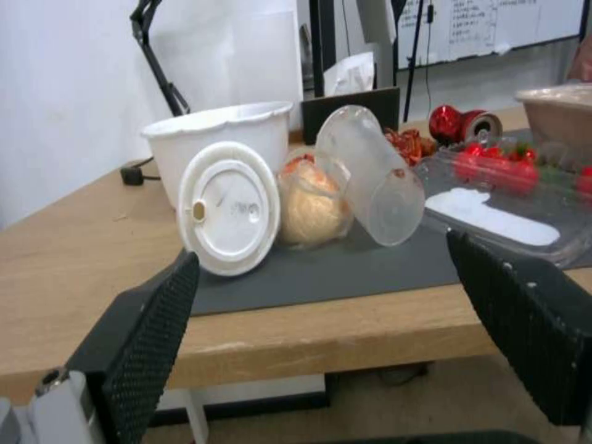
| viewer distance to the point at (449, 49) | 2409 millimetres |
| d(the point at (459, 244), the point at (449, 49)) | 2803 millimetres |
| extra depth of the point at (331, 382) over the point at (375, 203) | 893 millimetres |
| the point at (269, 86) to the point at (15, 35) dist | 625 millimetres |
| the point at (269, 86) distance to camera | 740 millimetres |
| distance camera to the point at (15, 35) | 723 millimetres |
